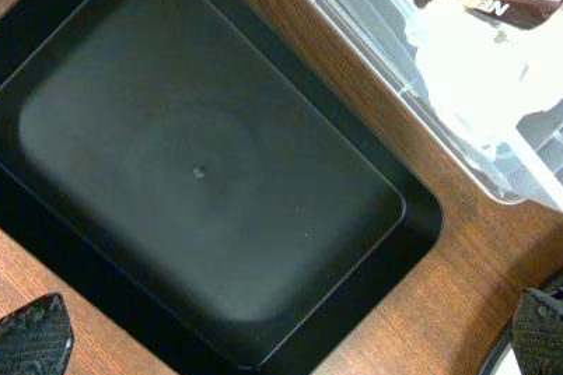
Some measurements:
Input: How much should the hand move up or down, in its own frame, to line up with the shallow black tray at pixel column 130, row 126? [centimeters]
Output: Down: 3.9 cm
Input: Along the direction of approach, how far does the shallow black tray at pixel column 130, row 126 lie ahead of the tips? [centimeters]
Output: 19.9 cm
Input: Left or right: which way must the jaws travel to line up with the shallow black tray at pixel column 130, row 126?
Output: Left
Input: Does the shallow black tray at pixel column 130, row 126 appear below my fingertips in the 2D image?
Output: No
